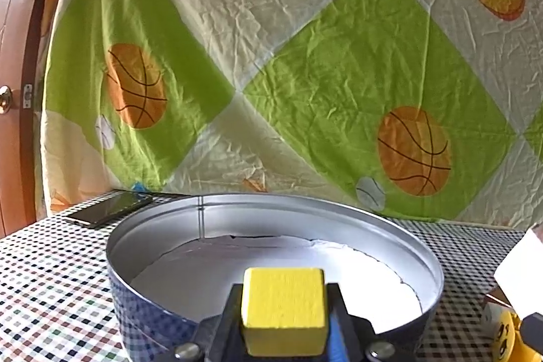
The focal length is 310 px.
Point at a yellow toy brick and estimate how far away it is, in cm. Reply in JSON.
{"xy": [283, 308], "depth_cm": 10.0}
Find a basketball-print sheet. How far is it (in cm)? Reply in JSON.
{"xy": [336, 36], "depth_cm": 43.9}
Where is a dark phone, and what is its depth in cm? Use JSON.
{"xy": [122, 204], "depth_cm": 46.1}
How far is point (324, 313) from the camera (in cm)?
9.7
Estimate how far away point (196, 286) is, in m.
0.271
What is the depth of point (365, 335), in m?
0.085
